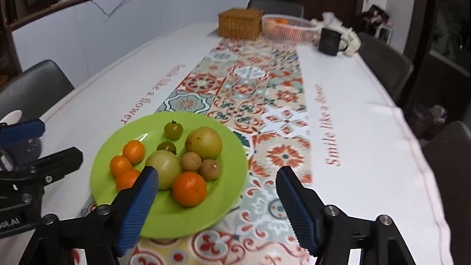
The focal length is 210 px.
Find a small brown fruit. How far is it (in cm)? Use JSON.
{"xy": [209, 169], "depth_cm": 24.6}
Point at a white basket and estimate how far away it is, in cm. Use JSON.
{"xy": [283, 28], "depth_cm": 72.7}
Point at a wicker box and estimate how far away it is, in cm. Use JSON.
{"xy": [237, 22], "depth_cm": 74.6}
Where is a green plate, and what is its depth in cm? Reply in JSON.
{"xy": [168, 219], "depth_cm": 20.3}
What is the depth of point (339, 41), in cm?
64.7
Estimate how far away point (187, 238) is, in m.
0.197
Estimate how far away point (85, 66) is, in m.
0.974
